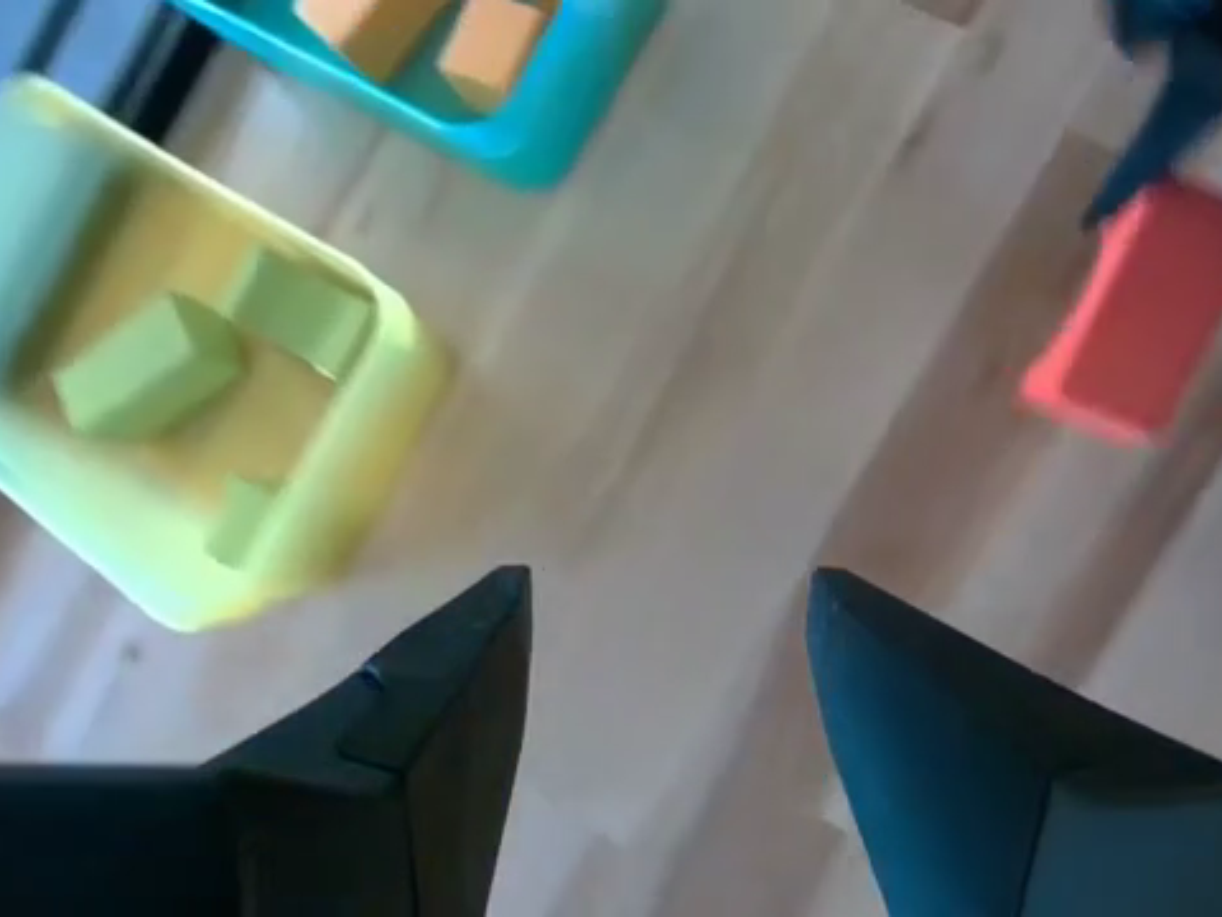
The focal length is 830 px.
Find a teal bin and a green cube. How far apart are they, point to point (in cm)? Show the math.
Teal bin: at (520, 141), depth ~ 25.9 cm
Green cube: at (159, 368), depth ~ 30.2 cm
Difference across the image ~ 15.3 cm
Depth difference = 30.2 - 25.9 = 4.3 cm
Total distance = sqrt(difference across the image**2 + depth difference**2) = sqrt(15.3**2 + 4.3**2) = 15.9 cm
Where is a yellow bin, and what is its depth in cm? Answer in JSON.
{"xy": [75, 227], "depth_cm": 33.5}
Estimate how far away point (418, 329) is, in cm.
27.0
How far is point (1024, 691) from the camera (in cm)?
7.3
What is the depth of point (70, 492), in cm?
30.1
